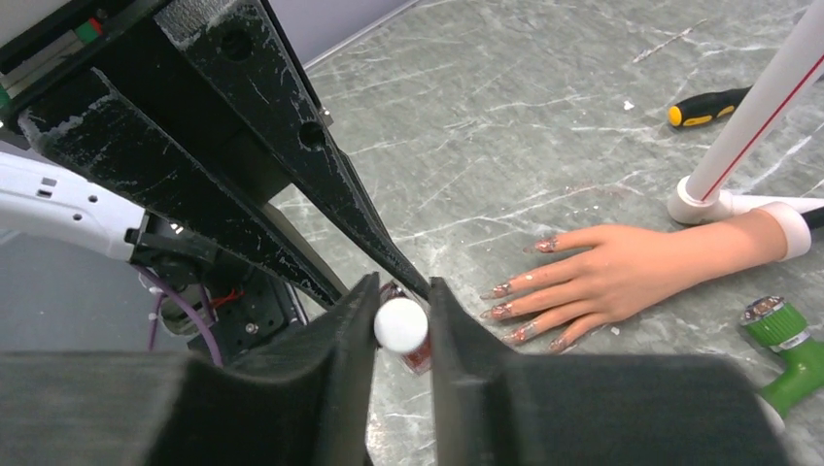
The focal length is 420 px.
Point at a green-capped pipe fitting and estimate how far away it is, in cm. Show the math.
Pixel: (777, 329)
Edges: (772, 296), (800, 400)
Apparent size = √((800 - 772)² + (400 - 296)²) = 108 px
Actual size ≈ 7.9 cm
Depth = focal length · actual size / apparent size = 420 · 7.9 / 108 = 30.7 cm
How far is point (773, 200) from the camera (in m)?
0.378
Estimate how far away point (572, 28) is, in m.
0.542
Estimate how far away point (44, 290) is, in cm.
55.6
